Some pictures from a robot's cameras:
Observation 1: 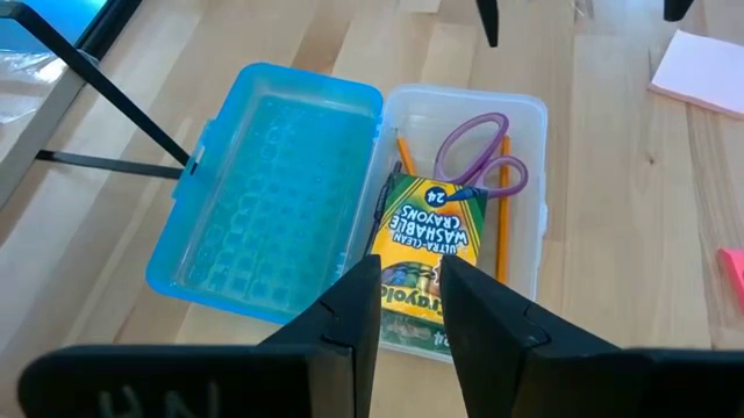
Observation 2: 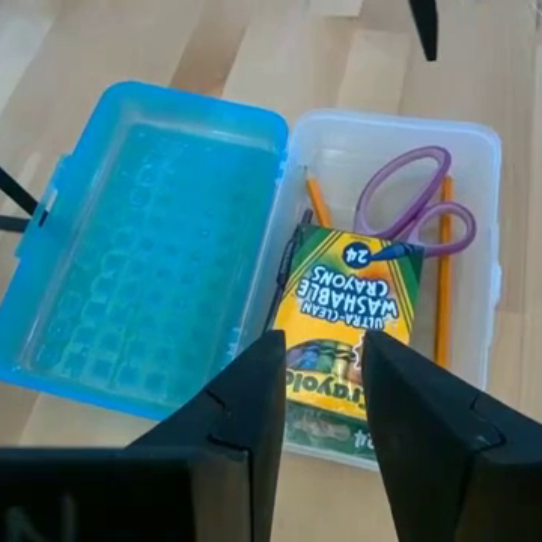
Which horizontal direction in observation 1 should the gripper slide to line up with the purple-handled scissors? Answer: right
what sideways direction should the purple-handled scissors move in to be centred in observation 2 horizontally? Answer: left
